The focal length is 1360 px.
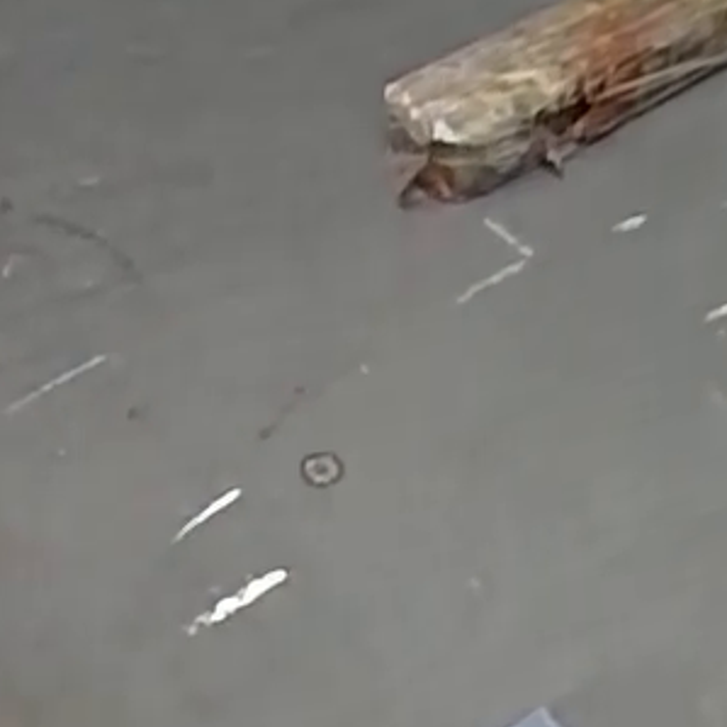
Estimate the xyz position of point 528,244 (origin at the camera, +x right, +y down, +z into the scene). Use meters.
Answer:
(0.054, -0.039, 0.445)

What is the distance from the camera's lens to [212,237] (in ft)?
1.470

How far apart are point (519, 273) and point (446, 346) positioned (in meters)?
0.041

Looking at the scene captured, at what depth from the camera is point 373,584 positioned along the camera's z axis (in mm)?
347

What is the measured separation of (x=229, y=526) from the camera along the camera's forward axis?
363mm

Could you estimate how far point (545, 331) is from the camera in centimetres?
41.3

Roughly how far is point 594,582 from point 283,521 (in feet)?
0.276

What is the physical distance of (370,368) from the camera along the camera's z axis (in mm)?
405

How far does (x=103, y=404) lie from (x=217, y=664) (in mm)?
99

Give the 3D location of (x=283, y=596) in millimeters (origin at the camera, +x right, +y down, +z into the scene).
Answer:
(-21, 60, 349)

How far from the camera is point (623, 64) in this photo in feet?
1.541

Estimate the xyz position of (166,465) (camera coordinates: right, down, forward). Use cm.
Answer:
(-5.4, 2.8, 38.1)

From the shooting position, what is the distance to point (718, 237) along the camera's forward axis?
0.440 metres

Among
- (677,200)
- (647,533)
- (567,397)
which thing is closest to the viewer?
(647,533)

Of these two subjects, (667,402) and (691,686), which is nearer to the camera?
(691,686)

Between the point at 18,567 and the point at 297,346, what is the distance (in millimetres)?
105

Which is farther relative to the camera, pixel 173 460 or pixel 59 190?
pixel 59 190

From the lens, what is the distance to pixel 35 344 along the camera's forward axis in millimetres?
423

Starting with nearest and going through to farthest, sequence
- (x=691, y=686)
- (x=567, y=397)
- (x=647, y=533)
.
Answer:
1. (x=691, y=686)
2. (x=647, y=533)
3. (x=567, y=397)

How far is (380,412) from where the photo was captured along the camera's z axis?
1.290 ft

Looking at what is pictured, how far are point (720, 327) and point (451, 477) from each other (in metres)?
0.099

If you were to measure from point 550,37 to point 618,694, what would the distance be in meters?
0.244
